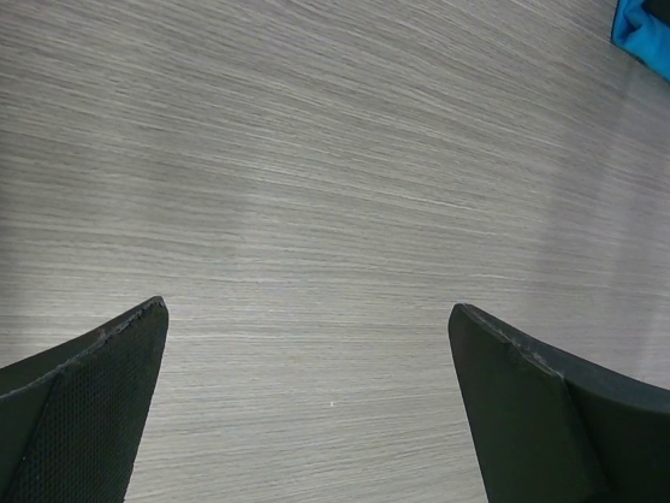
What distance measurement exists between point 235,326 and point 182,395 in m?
0.051

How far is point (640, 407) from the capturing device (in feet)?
0.219

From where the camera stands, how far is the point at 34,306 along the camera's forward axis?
0.232 m

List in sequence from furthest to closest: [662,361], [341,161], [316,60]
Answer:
[662,361] → [341,161] → [316,60]

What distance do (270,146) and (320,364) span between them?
0.151 m

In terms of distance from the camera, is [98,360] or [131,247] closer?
[98,360]

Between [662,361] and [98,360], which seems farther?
[662,361]

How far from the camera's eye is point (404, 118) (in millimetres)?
324

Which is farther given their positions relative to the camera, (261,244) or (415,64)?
(415,64)

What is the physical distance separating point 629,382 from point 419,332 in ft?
0.941

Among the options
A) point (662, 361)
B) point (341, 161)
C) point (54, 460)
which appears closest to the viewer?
point (54, 460)

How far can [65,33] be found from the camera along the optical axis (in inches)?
8.54

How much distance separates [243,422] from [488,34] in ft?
1.063

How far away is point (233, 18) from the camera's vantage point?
10.01 inches

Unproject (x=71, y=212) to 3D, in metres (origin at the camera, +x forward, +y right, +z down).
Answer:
(0.232, -0.132, -0.020)

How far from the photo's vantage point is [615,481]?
70 mm

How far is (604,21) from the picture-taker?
1.343 ft

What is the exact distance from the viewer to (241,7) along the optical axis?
0.837 feet

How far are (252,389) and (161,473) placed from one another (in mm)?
73

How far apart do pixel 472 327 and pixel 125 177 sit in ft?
0.636

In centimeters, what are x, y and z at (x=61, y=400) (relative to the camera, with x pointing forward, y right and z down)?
(8.5, -5.0, 2.7)

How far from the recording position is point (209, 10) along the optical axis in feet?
0.811

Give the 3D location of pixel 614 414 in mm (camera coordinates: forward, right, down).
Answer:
(70, 41, 24)
